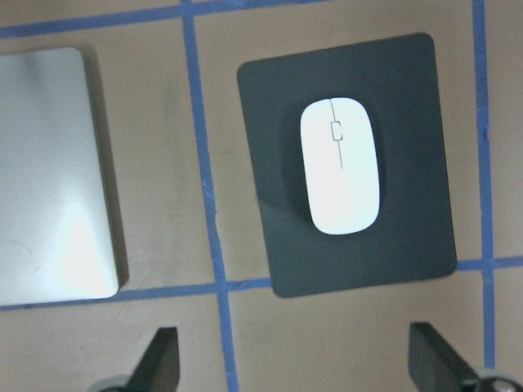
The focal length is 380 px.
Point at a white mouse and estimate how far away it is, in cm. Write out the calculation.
Pixel: (338, 149)
Opposite edges: (332, 98), (348, 232)
Apparent size = √((348 − 332)² + (232 − 98)²) = 135 px
Real size ≈ 11.1 cm
Depth = focal length × real size ÷ apparent size = 380 × 11.1 ÷ 135 = 31.2 cm
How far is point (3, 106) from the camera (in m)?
0.321
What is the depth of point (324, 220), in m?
0.313
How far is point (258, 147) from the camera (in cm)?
32.5
